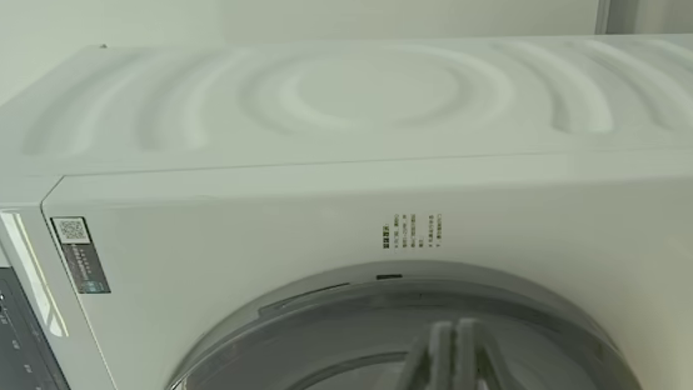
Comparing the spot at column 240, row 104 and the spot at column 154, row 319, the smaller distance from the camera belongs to the spot at column 154, row 319.
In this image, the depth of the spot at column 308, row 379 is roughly 49 centimeters.
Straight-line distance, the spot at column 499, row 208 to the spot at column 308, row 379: 20 centimeters.
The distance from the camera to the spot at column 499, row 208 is 43 centimeters.
